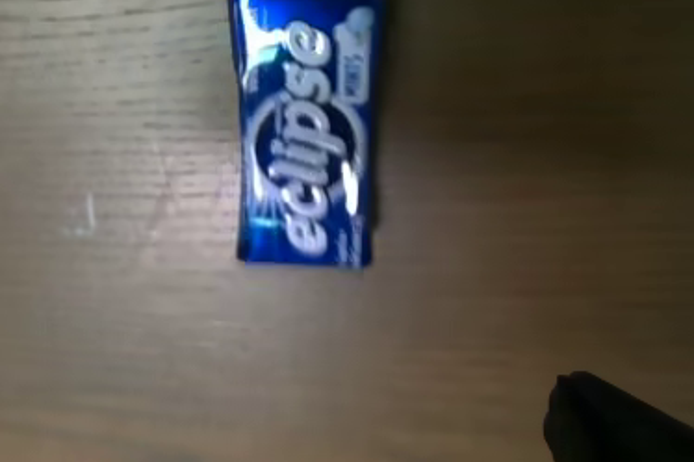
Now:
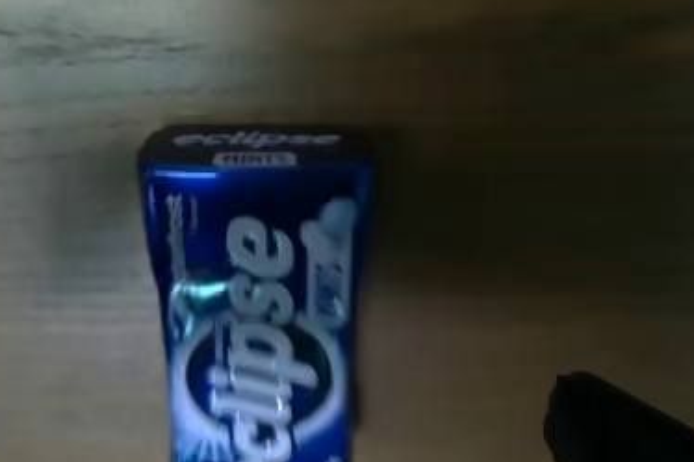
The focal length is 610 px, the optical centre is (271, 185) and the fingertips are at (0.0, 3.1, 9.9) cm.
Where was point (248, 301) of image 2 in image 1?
[298, 84]
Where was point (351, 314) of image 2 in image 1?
[370, 96]
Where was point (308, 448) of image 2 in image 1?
[339, 206]
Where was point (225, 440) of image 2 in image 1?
[280, 200]
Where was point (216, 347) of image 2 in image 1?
[276, 122]
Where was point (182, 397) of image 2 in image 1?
[251, 163]
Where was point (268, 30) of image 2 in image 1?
out of view
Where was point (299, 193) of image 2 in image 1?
[334, 3]
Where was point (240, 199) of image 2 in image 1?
[295, 7]
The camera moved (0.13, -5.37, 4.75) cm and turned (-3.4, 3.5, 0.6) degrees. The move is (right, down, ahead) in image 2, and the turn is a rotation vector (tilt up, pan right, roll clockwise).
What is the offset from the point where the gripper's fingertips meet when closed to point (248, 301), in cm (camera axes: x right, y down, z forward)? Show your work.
In image 1: (298, 84)
Lens distortion: small
With the camera's turn undone = (298, 84) rotated by (3.4, -3.5, -0.6) degrees = (260, 46)
Parallax in y = 46 - 301 = -255 px
Pixels from centre = 46 - 185 = -139 px
Depth = (focal length · move down - pixels from centre · move ahead) / parallax = (610 · (-5.37) - (-139) · 4.75) / (-255) = (-3275.7 - (-660.25)) / (-255) = -2615.45 / (-255) = 10.3 cm
Right of the camera = (x - centre x) · depth / focal length = (248 - 271) · 10.3 / 610 = -0.4 cm
Down from the camera = (y - centre y) · depth / focal length = (301 - 185) · 10.3 / 610 = 2.0 cm
Offset = (right, down, depth) - fingertips = (-0.4, 2.0, 10.3) - (0.0, 3.1, 9.9) = (-0.4, -1.1, 0.4) cm
Between the fingers? maybe
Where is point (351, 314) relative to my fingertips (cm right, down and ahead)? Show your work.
In image 1: (370, 96)
Lens distortion: small
With the camera's turn undone = (370, 96) rotated by (3.4, -3.5, -0.6) degrees = (332, 59)
Parallax in y = 59 - 314 = -255 px
Pixels from centre = 59 - 185 = -126 px
Depth = (focal length · move down - pixels from centre · move ahead) / parallax = (610 · (-5.37) - (-126) · 4.75) / (-255) = (-3275.7 - (-598.5)) / (-255) = -2677.2 / (-255) = 10.5 cm
Right of the camera = (x - centre x) · depth / focal length = (351 - 271) · 10.5 / 610 = 1.4 cm
Down from the camera = (y - centre y) · depth / focal length = (314 - 185) · 10.5 / 610 = 2.2 cm
Offset = (right, down, depth) - fingertips = (1.4, 2.2, 10.5) - (0.0, 3.1, 9.9) = (1.4, -0.9, 0.6) cm
Between the fingers? maybe
